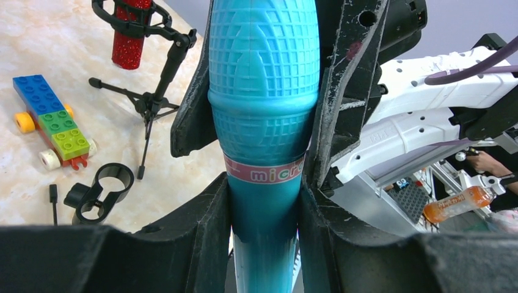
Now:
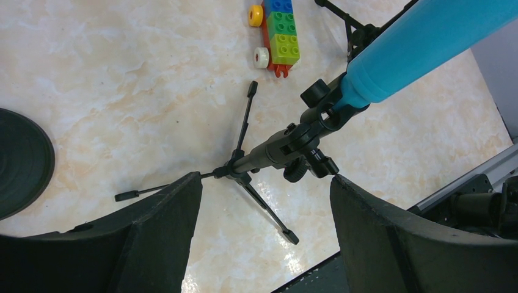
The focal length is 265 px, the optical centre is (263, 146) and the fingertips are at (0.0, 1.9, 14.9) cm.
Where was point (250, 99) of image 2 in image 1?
[54, 203]
